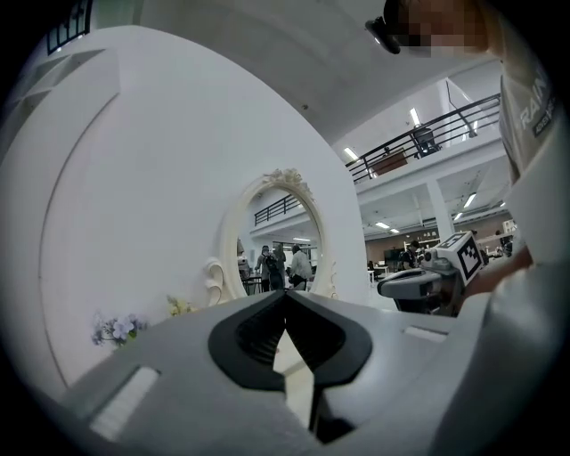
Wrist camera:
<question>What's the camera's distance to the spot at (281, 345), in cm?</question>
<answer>roughly 40.6 cm</answer>
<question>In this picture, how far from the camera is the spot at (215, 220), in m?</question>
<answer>roughly 0.428 m</answer>
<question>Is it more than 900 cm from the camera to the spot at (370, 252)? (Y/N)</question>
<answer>N</answer>
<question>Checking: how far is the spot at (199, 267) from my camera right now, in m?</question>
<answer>roughly 0.366 m</answer>
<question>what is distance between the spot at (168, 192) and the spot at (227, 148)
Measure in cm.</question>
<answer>roughly 30.7 cm</answer>
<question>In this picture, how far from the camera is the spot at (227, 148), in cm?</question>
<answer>roughly 51.0 cm</answer>
